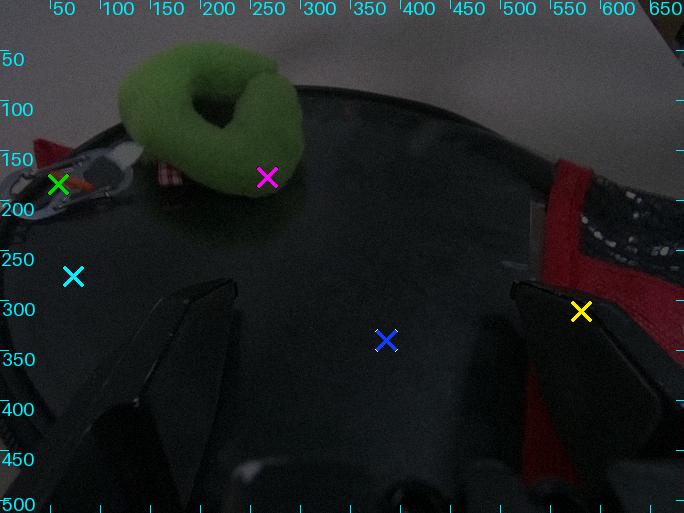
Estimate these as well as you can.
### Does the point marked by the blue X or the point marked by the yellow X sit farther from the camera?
The point marked by the blue X.

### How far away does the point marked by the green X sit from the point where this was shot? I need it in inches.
About 5.3 inches.

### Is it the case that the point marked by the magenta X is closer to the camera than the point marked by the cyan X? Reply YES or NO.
NO.

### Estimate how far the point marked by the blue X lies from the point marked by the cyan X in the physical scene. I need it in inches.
3.3 inches or so.

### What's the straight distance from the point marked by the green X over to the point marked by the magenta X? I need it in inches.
2.7 inches or so.

